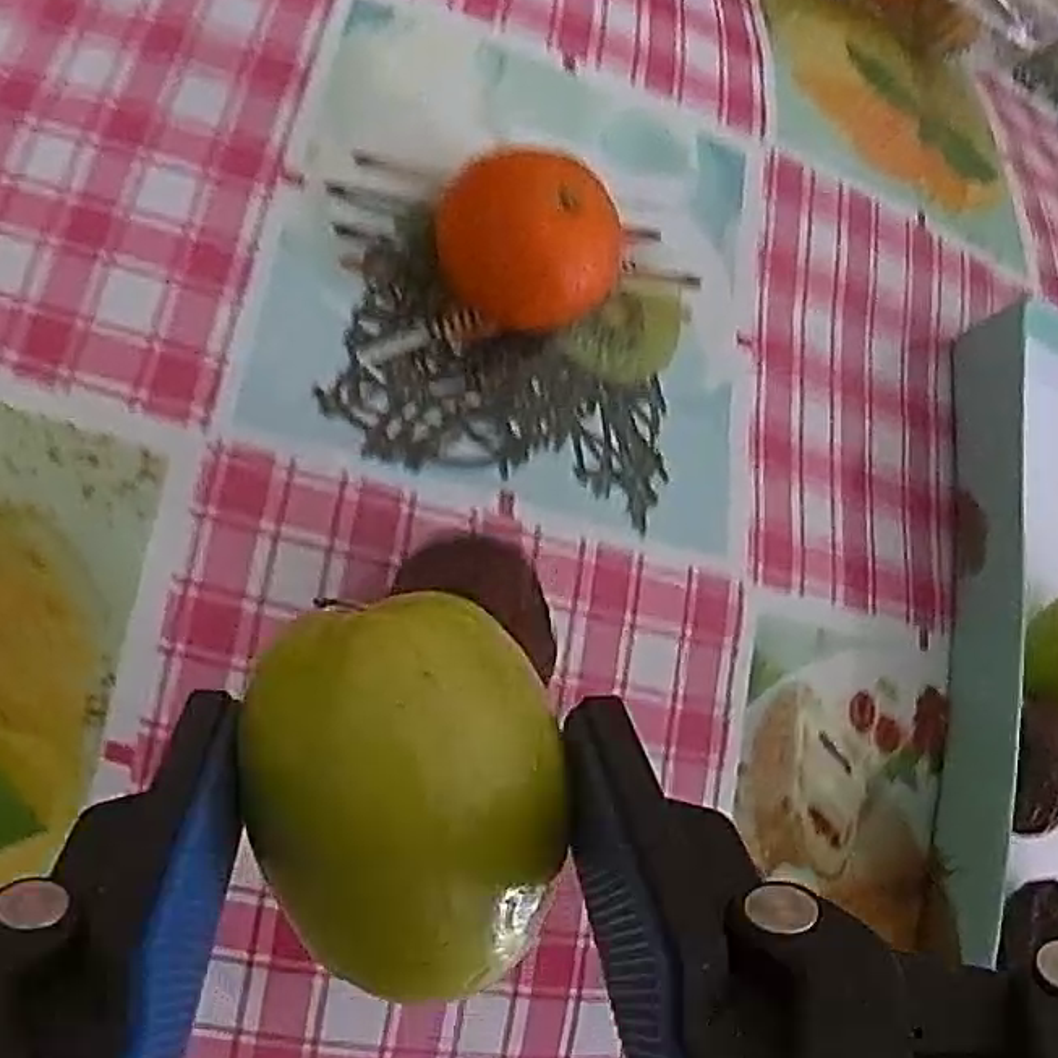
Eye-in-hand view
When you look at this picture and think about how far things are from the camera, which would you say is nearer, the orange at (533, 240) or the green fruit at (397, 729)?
The green fruit
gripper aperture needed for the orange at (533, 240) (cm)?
About 3.9 cm
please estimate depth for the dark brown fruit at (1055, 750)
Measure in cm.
About 19.6 cm
